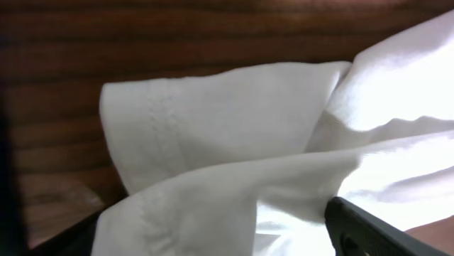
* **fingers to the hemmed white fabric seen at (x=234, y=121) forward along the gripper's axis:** 0.009m
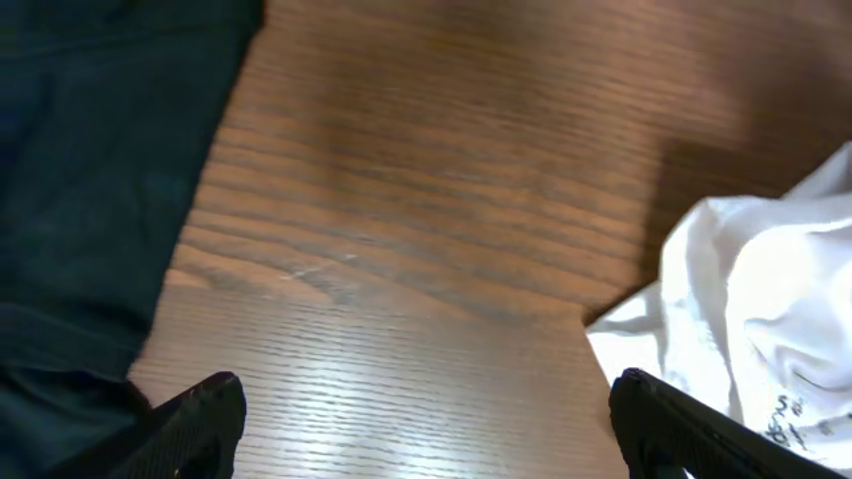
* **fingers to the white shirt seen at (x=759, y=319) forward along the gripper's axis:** 0.081m
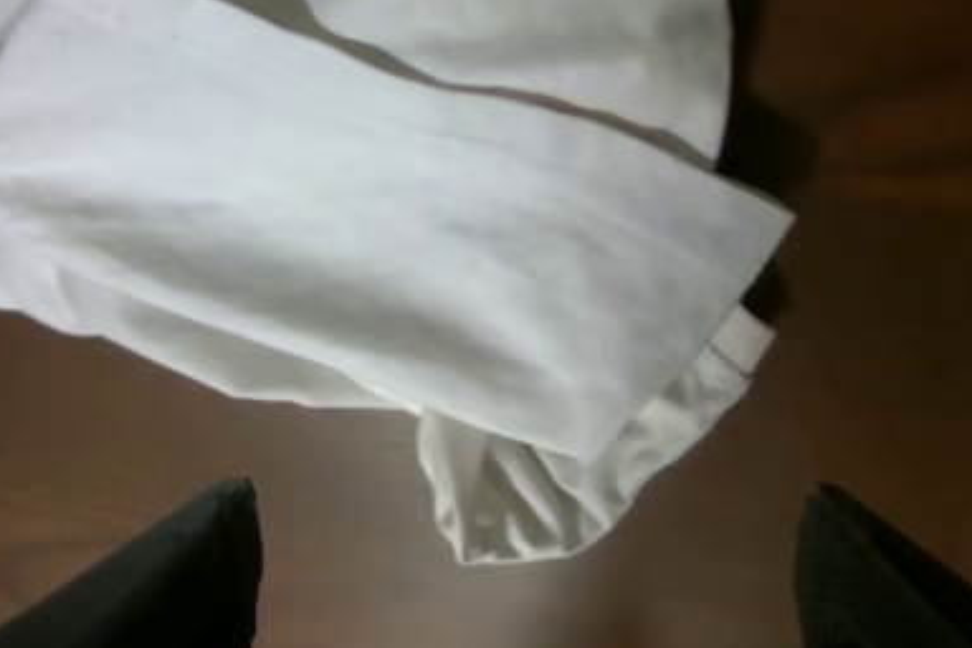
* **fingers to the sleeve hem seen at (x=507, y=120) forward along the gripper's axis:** 0.121m
